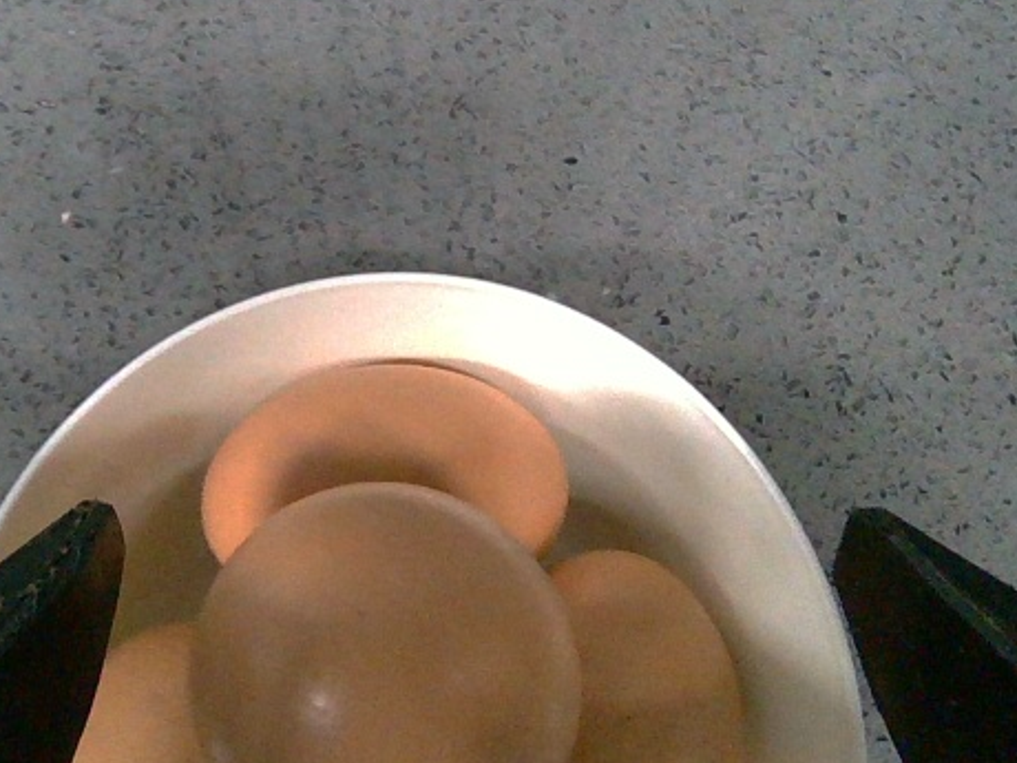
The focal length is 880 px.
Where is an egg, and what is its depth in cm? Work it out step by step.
Position in the image: (416, 423)
Edge pixels: (211, 464), (561, 454)
Span in pixels = √((561 − 211)² + (464 − 454)²) = 350 px
Actual span ≈ 5.1 cm
Distance from the camera = focal length × actual span / span in pixels = 880 × 5.1 / 350 = 12.8 cm
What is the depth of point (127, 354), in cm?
17.4
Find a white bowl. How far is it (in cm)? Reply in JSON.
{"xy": [670, 487], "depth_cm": 12.8}
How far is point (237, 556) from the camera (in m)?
0.09
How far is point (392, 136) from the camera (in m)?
0.20
